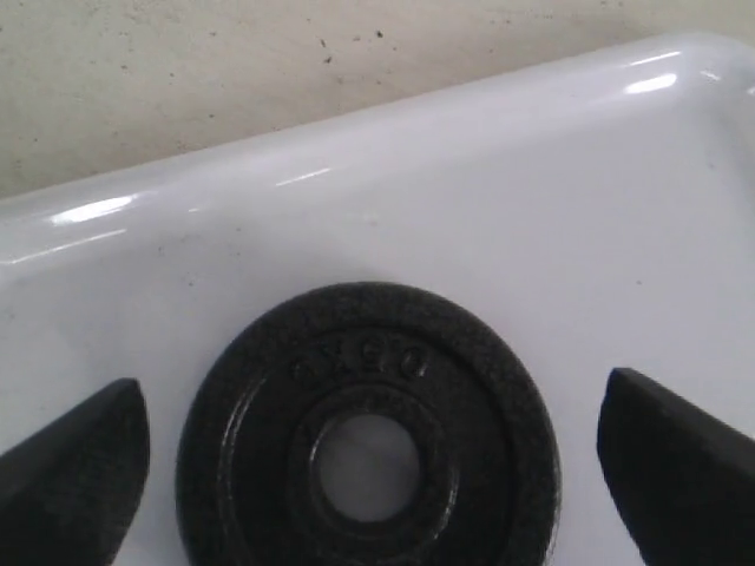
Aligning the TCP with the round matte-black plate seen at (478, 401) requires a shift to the right.
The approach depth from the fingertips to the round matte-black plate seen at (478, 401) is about 2.0 centimeters.
